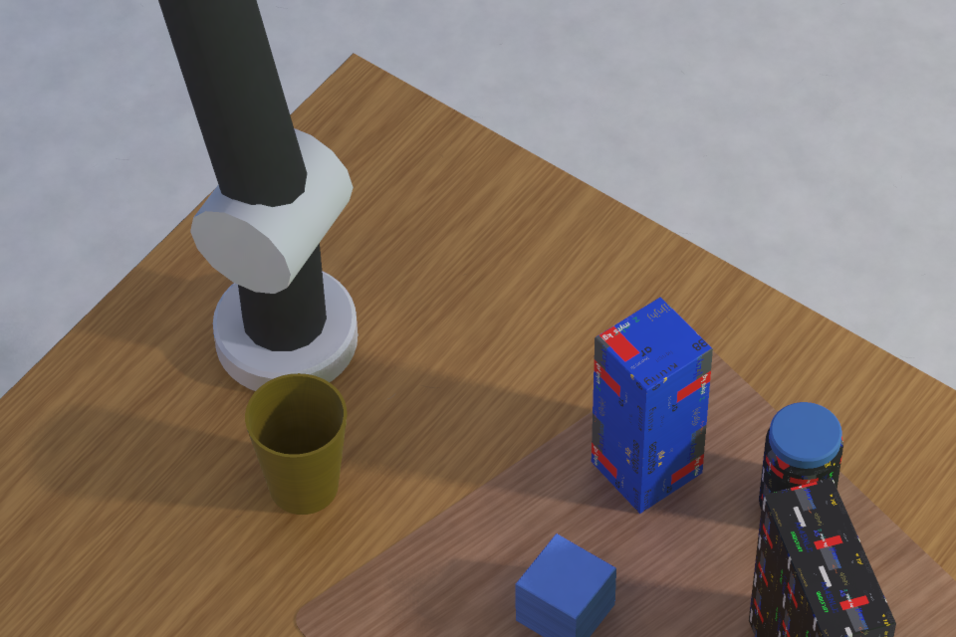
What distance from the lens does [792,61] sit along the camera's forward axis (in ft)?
12.754

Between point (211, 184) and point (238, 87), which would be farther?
point (211, 184)

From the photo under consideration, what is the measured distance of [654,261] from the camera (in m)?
2.850

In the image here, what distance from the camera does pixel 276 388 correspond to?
2640 mm

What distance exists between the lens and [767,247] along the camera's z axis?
3.703 m

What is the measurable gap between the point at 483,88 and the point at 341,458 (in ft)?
4.257

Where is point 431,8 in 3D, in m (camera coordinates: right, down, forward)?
(-0.062, -0.414, 3.953)

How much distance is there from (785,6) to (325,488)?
1514 millimetres

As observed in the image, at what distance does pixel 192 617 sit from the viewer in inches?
103.14

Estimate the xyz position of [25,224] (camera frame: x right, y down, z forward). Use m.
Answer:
(-0.572, -0.119, 3.742)

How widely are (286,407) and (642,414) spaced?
0.333 meters

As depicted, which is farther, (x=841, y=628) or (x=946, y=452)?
(x=946, y=452)

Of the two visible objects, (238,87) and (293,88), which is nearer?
(238,87)

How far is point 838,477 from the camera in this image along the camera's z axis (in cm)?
269.7

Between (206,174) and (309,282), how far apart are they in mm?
1128

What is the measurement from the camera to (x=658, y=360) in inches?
99.95

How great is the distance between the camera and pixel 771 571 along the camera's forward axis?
97.67 inches
